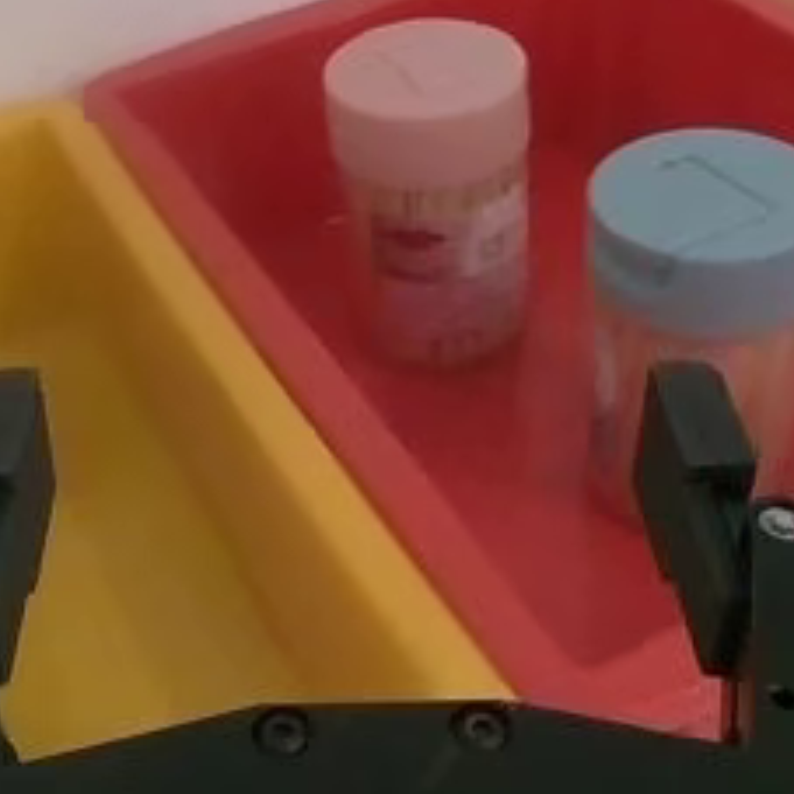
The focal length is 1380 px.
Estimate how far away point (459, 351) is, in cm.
36.4
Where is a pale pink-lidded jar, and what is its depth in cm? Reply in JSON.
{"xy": [428, 117], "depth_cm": 32.1}
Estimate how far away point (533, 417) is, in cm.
35.7
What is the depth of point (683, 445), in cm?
15.8
